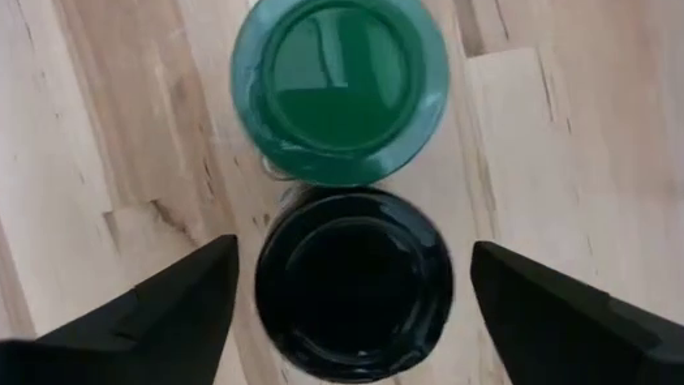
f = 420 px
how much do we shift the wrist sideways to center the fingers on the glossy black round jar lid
0.1 inches left
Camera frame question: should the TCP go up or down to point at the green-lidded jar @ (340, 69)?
up
